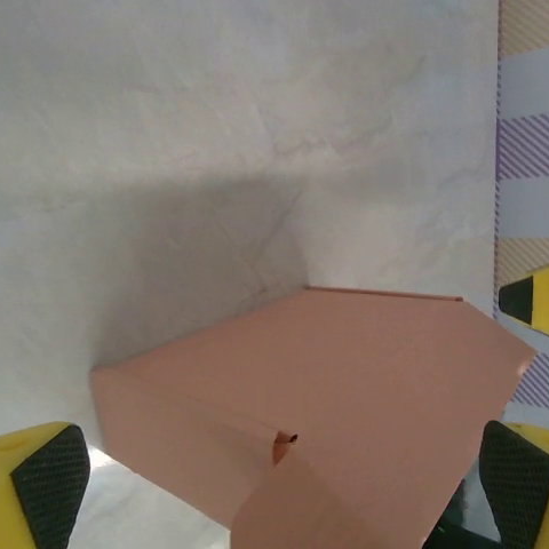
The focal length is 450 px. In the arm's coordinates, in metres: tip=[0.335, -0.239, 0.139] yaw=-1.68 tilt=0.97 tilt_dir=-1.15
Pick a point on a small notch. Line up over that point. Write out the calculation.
Small notch: pixel (284, 439)
Going straight down, the gripper lands at: (33, 367)
Error right in the image ≈ 0.026 m
Error up in the image ≈ -0.012 m
Image right, in the arm's axes = (cos(yaw), sin(yaw)) = (cos(-1.68), sin(-1.68)) = (-0.109, -0.994)
Image up, in the arm's axes = (-sin(yaw), cos(yaw)) = (0.994, -0.109)
Move = error right · image right + error up · image up = 0.026 · (-0.109, -0.994) + (-0.012) · (0.994, -0.109) = (-0.015, -0.025) m
New position = tip + move = (0.335, -0.239) + (-0.015, -0.025) = (0.320, -0.264) m
Length of the move = √((-0.015)² + (-0.025)²) = 0.029 m
Already lined up (within 0.02 m)? 0.029 ≥ 0.02, so no
